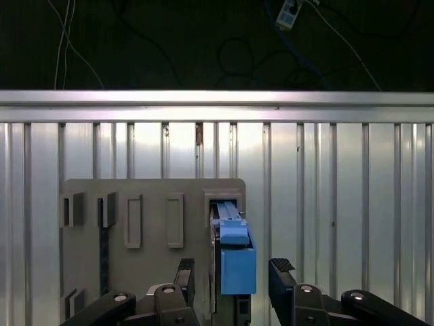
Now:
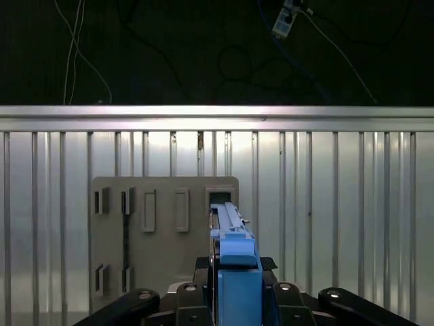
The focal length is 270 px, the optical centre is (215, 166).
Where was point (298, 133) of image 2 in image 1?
[320, 125]
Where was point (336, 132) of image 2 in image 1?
[366, 123]
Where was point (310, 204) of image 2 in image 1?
[334, 212]
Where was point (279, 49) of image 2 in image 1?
[283, 41]
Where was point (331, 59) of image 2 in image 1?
[338, 52]
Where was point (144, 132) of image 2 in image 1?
[129, 123]
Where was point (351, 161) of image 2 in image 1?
[385, 160]
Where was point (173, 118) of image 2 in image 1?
[165, 106]
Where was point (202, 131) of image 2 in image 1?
[201, 122]
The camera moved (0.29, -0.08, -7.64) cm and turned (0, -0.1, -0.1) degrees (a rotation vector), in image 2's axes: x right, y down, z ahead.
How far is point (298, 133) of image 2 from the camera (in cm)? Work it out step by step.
Match in image 1: (320, 125)
Lens distortion: small
Without the rotation = (320, 125) rotated by (0, 0.1, 0.1) degrees = (321, 125)
Shift in x = 321 - 298 = 23 px
Pixels from centre = 321 - 215 = 106 px
Depth = (focal length × move right - pixels from centre × move ahead) / shift = (270 × 0.29 - 106 × (-7.64)) / 23 = (78.3 - (-809.84)) / 23 = 888.14 / 23 = 38.6 cm
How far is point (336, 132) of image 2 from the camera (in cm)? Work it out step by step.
Match in image 1: (366, 123)
Lens distortion: small
Without the rotation = (366, 123) rotated by (0, 0.1, 0.1) degrees = (367, 123)
Shift in x = 367 - 336 = 31 px
Pixels from centre = 367 - 215 = 152 px
Depth = (focal length × move right - pixels from centre × move ahead) / shift = (270 × 0.29 - 152 × (-7.64)) / 31 = (78.3 - (-1161.28)) / 31 = 1239.58 / 31 = 40.0 cm
